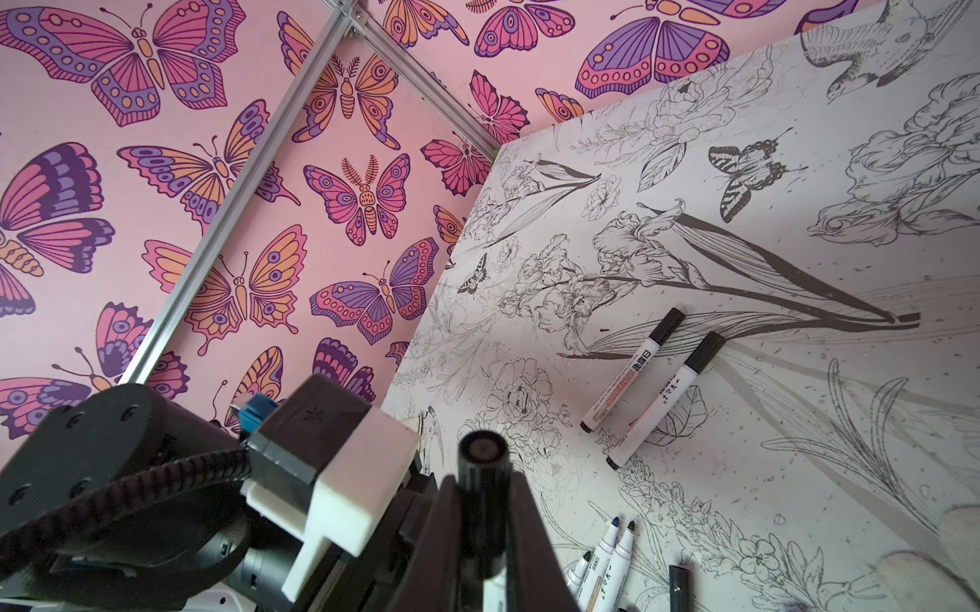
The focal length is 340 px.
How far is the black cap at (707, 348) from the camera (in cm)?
26.3
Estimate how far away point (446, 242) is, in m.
0.826
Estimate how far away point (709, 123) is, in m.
0.384
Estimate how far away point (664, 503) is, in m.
0.271
